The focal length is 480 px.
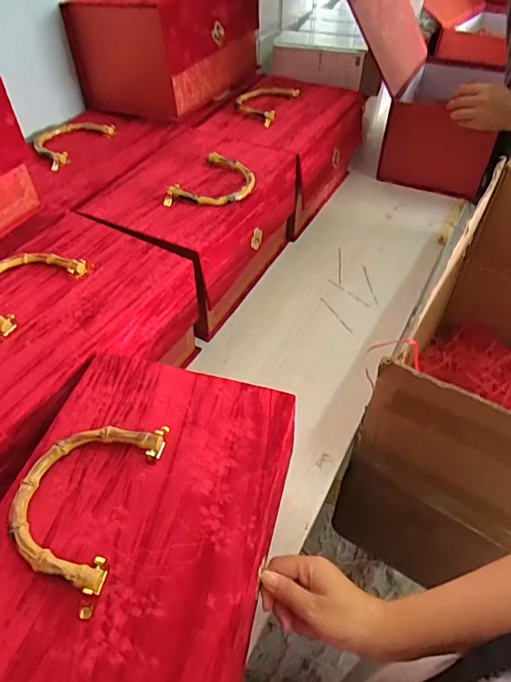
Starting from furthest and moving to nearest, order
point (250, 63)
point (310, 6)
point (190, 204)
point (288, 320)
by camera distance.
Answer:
point (310, 6)
point (250, 63)
point (288, 320)
point (190, 204)

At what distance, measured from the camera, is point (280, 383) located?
0.70 m

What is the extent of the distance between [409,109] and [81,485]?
0.88 metres

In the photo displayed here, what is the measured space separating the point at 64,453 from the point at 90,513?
0.199 ft

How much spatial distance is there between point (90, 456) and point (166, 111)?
2.194 feet

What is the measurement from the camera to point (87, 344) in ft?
1.65

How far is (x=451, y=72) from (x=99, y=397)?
1.08 m

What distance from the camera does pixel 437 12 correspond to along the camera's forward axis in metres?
1.26

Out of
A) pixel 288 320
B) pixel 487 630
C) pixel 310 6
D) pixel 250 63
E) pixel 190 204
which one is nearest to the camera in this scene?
pixel 487 630

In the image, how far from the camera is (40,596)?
0.34m

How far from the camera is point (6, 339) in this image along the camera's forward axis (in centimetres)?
50.3

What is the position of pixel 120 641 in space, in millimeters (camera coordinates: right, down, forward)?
(-92, 205, 320)

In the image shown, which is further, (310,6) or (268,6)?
(310,6)

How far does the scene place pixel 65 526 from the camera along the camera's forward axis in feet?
1.21

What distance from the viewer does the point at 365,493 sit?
2.221ft

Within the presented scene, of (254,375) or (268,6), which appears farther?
(268,6)

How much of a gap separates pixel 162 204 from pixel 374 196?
0.51 meters

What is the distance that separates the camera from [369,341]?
758mm

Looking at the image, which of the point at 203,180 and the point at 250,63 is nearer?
the point at 203,180

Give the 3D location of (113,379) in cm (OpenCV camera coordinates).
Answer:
(-14.3, 3.9, 47.1)

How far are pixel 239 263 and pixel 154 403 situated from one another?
1.077 ft

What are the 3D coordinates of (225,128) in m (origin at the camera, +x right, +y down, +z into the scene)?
(-0.053, -0.378, 0.843)

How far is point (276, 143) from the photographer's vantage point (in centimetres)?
84.4
